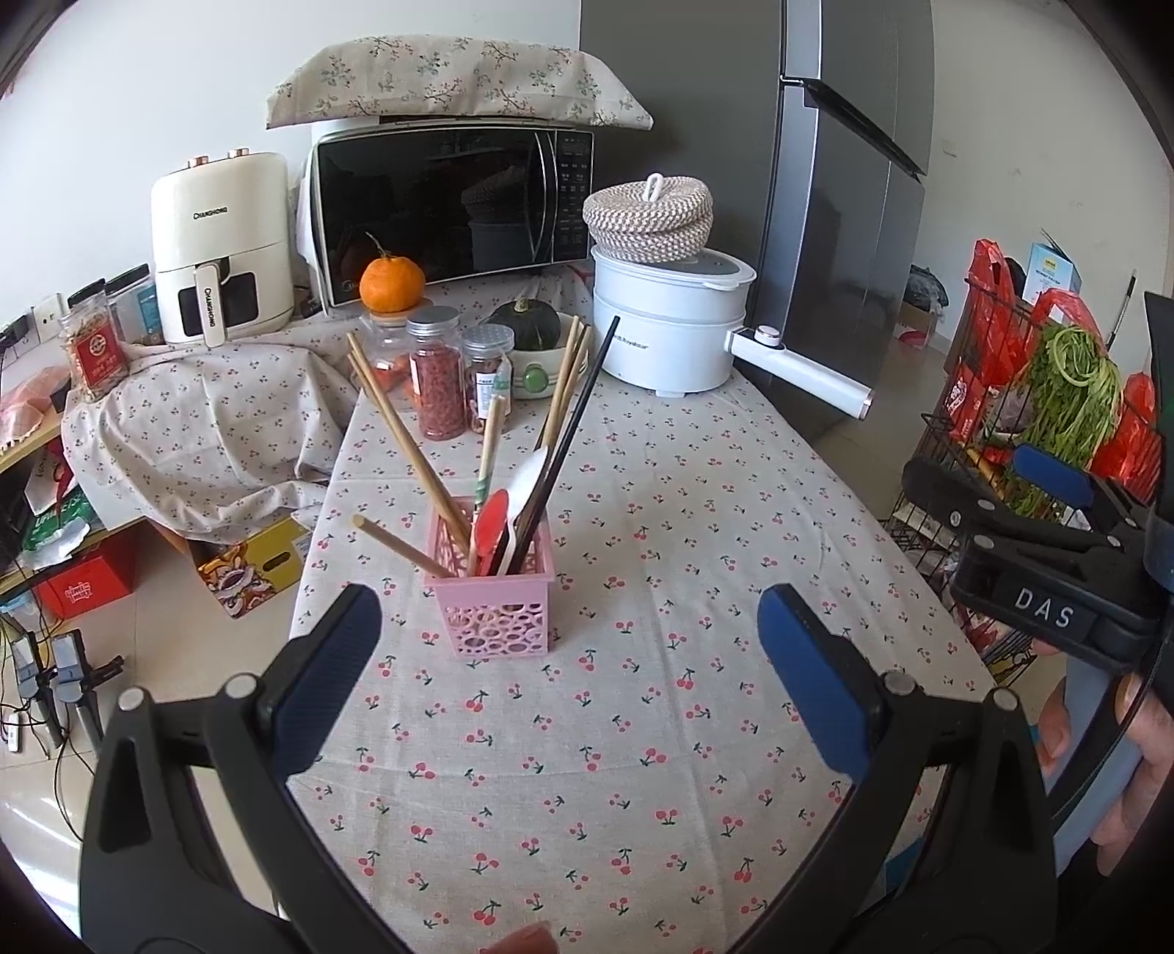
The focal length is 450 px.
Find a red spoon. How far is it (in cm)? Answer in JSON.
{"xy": [491, 521], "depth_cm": 19.7}
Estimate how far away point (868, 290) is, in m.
0.834
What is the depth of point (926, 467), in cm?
12.9
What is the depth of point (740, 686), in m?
0.287
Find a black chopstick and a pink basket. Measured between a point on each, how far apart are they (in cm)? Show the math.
Black chopstick: at (544, 488), depth ≈ 28.3 cm
Pink basket: at (491, 614), depth ≈ 27.2 cm
Gap across the image ≈ 8.7 cm
Depth gap = 28.3 − 27.2 = 1.1 cm
Distance = √(gap across the image² + depth gap²) = √(8.7² + 1.1²) = 8.8 cm
